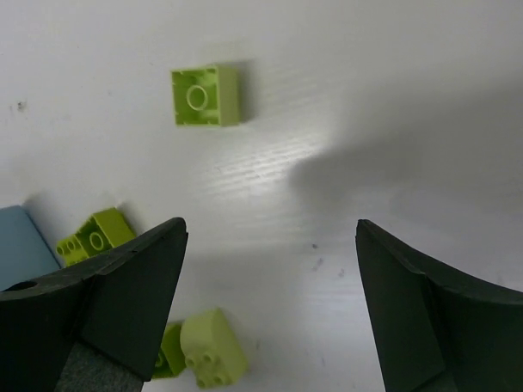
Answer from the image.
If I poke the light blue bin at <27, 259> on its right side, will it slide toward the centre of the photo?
No.
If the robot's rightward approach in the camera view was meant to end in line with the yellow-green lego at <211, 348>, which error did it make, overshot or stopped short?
Overshot.
